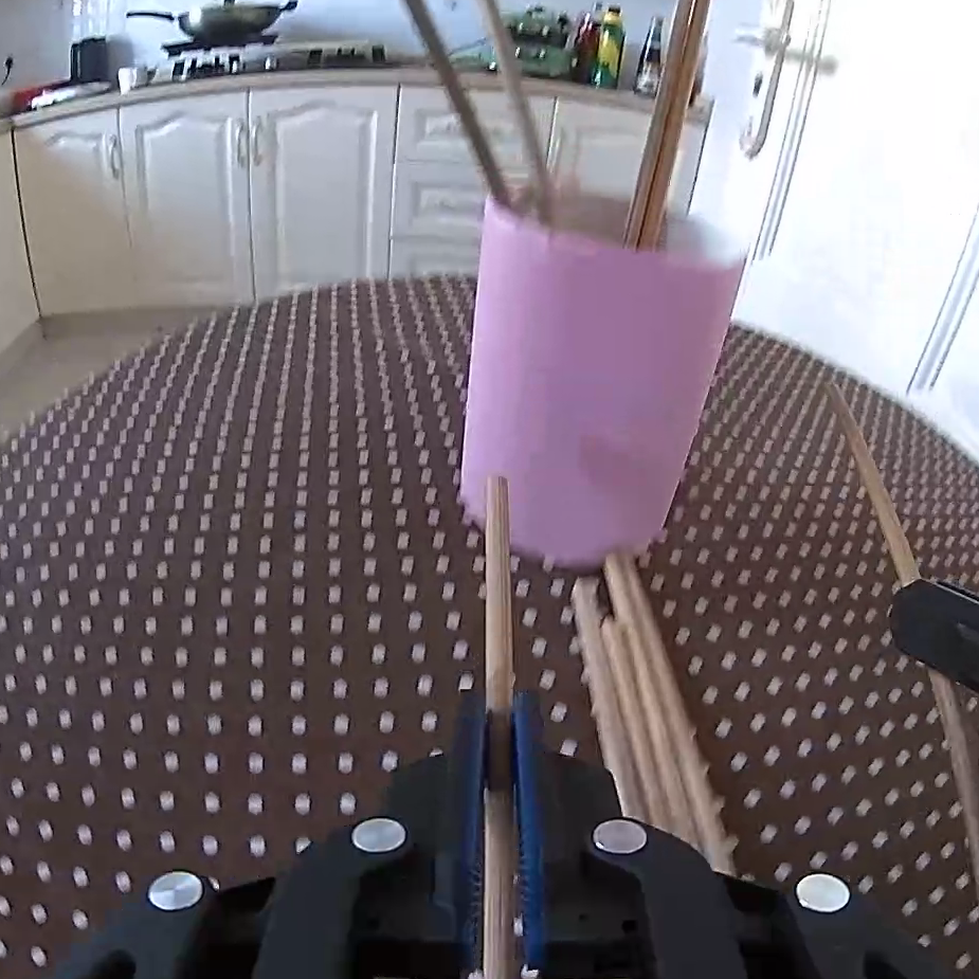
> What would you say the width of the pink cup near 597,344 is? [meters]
Around 0.072 meters
